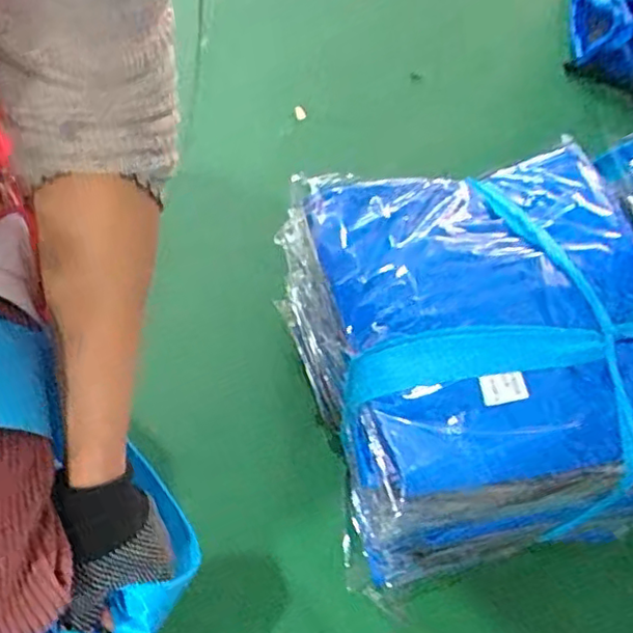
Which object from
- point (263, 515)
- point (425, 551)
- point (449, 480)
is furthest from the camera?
point (263, 515)

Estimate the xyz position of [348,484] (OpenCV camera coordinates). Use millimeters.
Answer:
(30, 163, 627)

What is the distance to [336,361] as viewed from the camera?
1.937 feet

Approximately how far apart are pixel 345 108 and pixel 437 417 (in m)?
1.218

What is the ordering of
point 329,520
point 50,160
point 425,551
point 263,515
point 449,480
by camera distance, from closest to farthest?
point 50,160 → point 449,480 → point 425,551 → point 329,520 → point 263,515

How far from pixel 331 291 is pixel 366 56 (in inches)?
45.84

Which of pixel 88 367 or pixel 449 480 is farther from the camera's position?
pixel 449 480

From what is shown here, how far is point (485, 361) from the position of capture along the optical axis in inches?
21.05

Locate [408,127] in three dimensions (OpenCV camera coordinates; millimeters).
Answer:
(160, -344, 1448)

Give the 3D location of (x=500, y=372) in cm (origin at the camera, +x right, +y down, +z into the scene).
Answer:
(13.2, 4.7, 52.3)

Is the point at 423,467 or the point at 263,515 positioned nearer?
the point at 423,467

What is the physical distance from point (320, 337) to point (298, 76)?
1236mm

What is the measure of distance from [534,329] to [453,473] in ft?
0.455

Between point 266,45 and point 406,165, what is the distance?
2.047 ft

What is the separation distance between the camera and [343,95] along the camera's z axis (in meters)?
1.617

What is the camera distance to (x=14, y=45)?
1.018 feet

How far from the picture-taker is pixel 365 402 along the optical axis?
527 mm

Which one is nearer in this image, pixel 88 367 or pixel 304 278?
pixel 88 367

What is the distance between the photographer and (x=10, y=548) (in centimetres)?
31.9

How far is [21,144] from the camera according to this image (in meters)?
0.346

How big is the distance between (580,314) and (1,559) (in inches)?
17.71

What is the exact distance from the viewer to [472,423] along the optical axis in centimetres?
49.7

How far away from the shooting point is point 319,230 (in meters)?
0.586
